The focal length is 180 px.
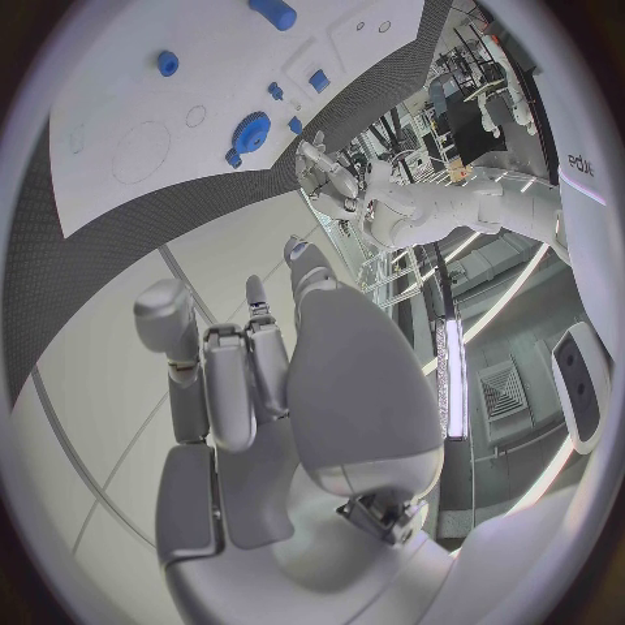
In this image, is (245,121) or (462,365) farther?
(462,365)

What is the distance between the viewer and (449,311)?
0.572m

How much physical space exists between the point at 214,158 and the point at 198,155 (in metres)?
0.035

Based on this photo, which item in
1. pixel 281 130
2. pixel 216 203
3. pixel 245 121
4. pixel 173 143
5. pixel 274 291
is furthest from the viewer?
pixel 274 291

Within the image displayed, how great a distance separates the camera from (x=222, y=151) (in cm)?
20.0

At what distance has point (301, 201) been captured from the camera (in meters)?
1.410

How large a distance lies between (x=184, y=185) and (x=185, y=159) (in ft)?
0.167

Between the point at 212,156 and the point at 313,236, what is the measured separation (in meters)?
1.329

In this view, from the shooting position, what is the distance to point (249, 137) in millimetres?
191

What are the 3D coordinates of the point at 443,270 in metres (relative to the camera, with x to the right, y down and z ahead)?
(0.604, -0.150, 0.635)

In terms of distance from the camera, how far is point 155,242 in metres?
0.237

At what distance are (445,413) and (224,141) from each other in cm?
80.8

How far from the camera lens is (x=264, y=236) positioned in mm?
1208

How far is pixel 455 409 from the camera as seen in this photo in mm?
442

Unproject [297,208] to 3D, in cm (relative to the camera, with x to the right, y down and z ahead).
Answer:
(-8.1, -70.1, 139.1)

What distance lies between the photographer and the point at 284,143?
1.007ft

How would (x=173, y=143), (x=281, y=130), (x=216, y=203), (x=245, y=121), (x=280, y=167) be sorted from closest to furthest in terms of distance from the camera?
1. (x=173, y=143)
2. (x=245, y=121)
3. (x=281, y=130)
4. (x=216, y=203)
5. (x=280, y=167)

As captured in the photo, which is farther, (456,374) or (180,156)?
(456,374)

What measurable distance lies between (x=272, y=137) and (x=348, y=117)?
0.262 meters

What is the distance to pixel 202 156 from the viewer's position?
0.178 m

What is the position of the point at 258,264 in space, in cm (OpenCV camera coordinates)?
(-34.0, -26.6, 118.8)

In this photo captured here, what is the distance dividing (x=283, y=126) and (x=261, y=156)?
0.071m
